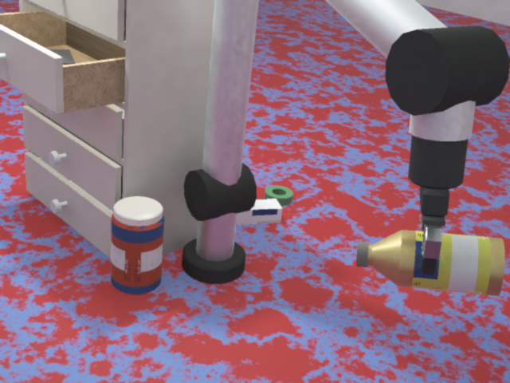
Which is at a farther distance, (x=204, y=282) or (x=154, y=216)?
(x=204, y=282)

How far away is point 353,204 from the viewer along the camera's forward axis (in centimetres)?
155.7

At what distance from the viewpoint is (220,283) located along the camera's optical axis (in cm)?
121.7

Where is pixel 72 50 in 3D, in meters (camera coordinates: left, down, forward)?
(0.351, -0.271, 1.320)

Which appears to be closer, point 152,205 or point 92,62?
point 92,62

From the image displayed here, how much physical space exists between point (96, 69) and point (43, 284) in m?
0.38

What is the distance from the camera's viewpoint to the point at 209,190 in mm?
1137

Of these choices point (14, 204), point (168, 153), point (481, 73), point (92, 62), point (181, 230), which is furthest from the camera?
point (14, 204)

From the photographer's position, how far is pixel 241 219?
4.631 ft

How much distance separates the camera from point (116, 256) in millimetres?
1136

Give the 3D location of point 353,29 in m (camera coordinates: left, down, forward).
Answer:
(-0.454, -0.745, 3.164)

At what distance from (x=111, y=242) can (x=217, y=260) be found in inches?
7.57

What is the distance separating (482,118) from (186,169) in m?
1.31

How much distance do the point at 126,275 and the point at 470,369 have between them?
575 mm

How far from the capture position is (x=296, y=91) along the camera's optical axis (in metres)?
2.26

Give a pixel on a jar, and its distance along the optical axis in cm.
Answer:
(136, 245), 111.4 cm

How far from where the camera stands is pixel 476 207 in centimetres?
161.4

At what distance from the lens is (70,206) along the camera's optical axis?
1.30 meters
